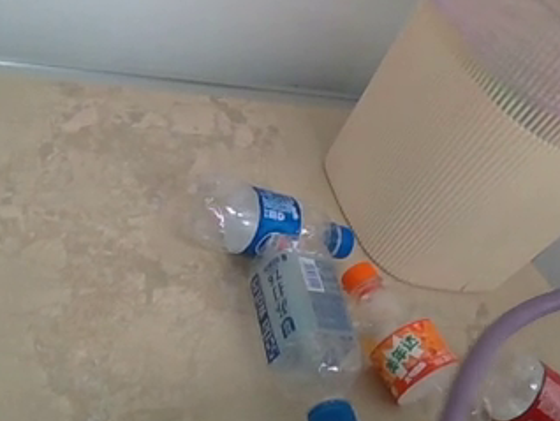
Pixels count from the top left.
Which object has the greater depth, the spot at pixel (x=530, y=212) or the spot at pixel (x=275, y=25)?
the spot at pixel (x=275, y=25)
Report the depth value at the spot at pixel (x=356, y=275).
approx. 58.2 centimetres
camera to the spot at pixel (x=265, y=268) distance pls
approx. 53.6 centimetres
